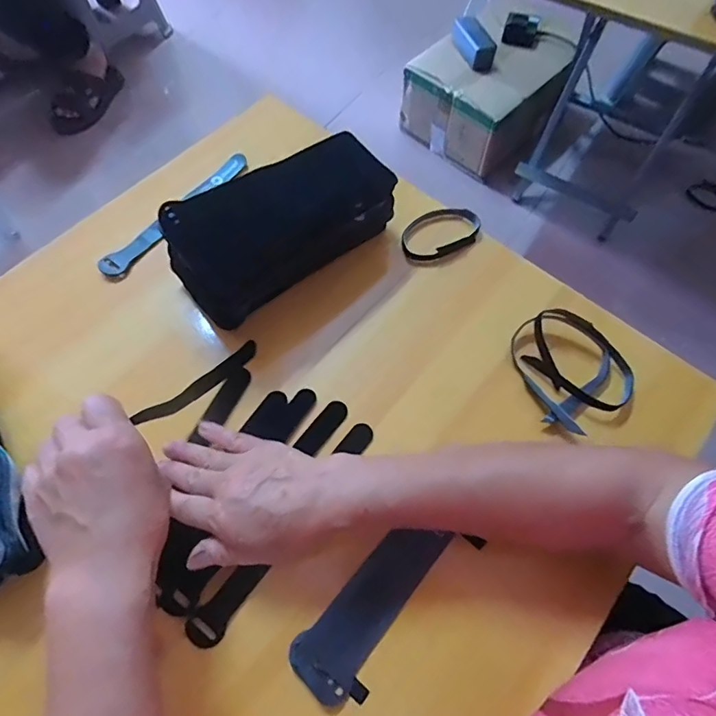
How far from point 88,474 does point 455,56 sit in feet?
4.098

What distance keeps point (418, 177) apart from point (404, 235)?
39.73 inches

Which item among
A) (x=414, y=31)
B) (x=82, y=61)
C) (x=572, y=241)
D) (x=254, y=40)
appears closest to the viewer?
(x=572, y=241)

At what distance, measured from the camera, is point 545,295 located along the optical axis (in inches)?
18.52

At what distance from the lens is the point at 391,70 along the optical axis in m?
1.554

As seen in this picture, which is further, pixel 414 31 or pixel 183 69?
pixel 414 31

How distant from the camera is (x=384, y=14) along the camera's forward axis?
5.807 feet

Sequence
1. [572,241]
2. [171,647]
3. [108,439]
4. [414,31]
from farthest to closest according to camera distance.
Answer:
1. [414,31]
2. [572,241]
3. [171,647]
4. [108,439]

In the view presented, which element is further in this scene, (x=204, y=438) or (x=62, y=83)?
(x=62, y=83)

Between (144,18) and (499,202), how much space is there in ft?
3.974

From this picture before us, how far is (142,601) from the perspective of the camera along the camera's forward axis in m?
0.252

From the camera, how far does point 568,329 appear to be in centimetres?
43.9

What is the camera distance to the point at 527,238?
123.0 cm

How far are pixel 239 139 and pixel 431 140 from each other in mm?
854

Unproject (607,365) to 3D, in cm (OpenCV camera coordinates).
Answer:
(22.4, 0.7, 42.4)

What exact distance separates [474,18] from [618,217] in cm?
60.1

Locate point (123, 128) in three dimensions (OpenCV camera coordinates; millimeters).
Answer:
(-619, -606, 1249)

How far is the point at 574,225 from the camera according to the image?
1.126 m

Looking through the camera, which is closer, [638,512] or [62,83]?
[638,512]

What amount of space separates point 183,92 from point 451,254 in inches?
48.23

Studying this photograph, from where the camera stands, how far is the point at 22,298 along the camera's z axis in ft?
1.489

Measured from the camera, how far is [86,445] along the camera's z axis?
0.909 feet

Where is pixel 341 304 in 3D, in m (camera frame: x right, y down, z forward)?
(-0.017, -0.053, 0.473)
